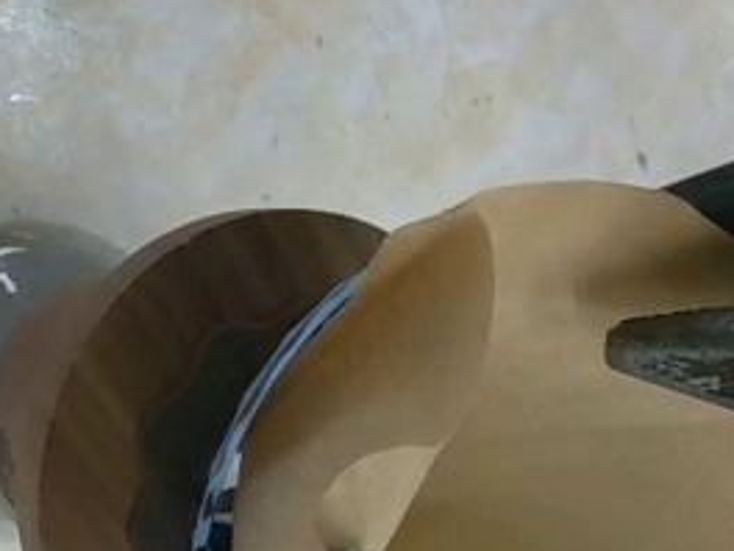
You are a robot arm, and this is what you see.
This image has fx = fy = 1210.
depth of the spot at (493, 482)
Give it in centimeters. 18
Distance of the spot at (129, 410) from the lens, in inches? 8
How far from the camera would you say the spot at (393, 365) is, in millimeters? 148
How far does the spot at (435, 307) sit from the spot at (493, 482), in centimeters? 4
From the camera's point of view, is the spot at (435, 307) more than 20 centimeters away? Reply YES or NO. NO.
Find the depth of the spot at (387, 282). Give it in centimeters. 16
